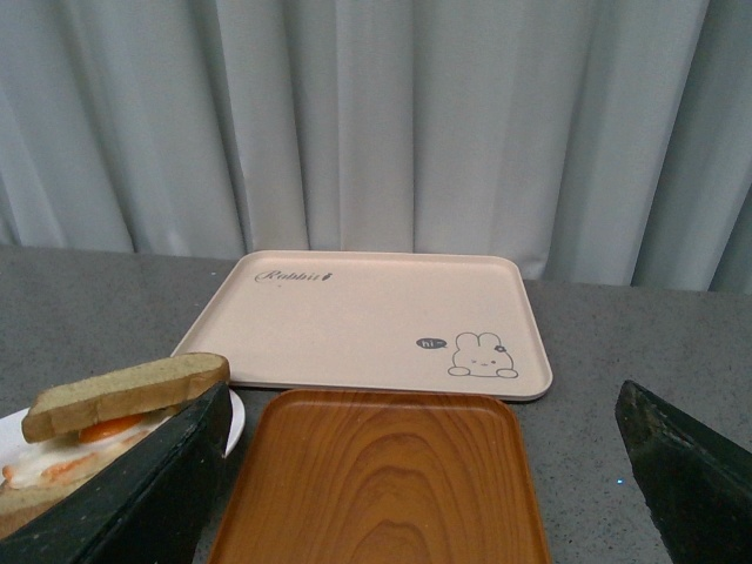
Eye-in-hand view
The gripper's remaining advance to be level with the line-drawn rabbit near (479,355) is 0.31 metres.
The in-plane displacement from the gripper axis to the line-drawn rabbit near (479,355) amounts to 0.10 metres to the right and 0.23 metres down.
